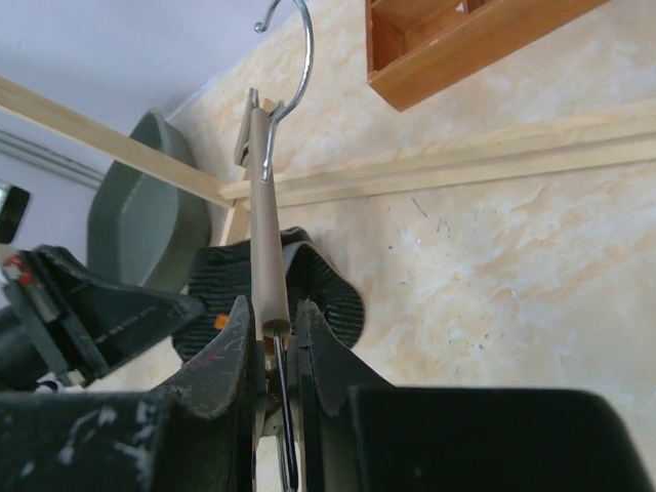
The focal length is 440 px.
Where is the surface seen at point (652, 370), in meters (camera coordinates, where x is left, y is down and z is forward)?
(-0.160, 0.062, 0.227)

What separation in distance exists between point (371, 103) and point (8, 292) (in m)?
0.34

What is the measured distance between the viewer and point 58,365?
26.5cm

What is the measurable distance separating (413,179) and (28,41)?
663 millimetres

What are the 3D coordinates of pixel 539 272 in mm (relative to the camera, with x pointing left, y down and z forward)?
(-129, 16, 279)

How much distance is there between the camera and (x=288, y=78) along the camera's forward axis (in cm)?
56.0

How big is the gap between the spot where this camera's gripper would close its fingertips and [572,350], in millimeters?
186

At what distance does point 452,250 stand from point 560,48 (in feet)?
0.52

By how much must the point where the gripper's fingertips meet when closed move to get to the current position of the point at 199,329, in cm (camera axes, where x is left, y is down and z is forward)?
(8.2, 4.1, 17.5)

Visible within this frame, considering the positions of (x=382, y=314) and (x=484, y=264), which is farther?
(x=382, y=314)

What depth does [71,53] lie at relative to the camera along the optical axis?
0.67 meters

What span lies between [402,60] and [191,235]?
1.045 ft

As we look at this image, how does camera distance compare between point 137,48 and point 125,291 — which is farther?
point 137,48

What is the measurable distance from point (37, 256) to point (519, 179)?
327 millimetres

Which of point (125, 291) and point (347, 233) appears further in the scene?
point (347, 233)

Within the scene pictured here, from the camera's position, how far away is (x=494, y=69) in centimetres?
35.1

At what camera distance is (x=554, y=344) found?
0.856 feet

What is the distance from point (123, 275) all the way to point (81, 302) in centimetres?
46.3

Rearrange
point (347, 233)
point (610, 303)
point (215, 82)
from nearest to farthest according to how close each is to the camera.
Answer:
point (610, 303)
point (347, 233)
point (215, 82)

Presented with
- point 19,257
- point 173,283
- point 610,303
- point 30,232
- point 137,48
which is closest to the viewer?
point 610,303

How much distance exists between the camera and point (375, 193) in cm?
38.6

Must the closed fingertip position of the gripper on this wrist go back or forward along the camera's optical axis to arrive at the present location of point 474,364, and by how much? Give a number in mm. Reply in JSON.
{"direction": "forward", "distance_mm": 139}

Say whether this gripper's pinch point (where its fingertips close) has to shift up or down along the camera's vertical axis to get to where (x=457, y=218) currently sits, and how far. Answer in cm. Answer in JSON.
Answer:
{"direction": "up", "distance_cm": 4.1}

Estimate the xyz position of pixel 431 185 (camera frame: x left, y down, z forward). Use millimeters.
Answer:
(-79, -47, 347)

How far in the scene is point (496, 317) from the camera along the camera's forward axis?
28.8cm

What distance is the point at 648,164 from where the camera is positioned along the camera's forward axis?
0.847 ft

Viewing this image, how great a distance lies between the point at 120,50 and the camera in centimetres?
66.8
